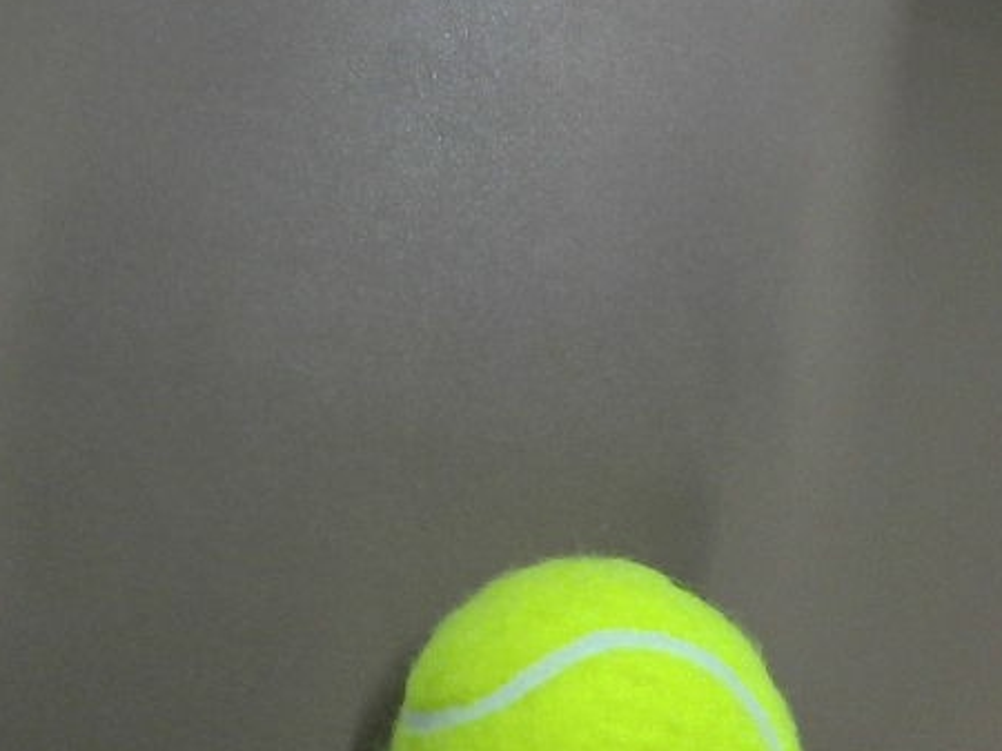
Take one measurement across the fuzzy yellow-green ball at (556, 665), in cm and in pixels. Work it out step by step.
True size ~ 6.0 cm
Edges: (415, 665), (764, 665)
Size in pixels = 764 - 415 = 349 px
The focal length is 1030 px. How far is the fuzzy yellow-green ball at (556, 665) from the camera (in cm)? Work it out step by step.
Depth = focal length * true size / size in pixels = 1030 * 6.0 / 349 = 17.7 cm
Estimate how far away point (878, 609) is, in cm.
22.3
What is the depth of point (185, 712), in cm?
19.5
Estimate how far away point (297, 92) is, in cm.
22.8
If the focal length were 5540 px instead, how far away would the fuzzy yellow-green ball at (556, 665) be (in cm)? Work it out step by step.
Depth = focal length * true size / size in pixels = 5540 * 6.0 / 349 = 95.2 cm
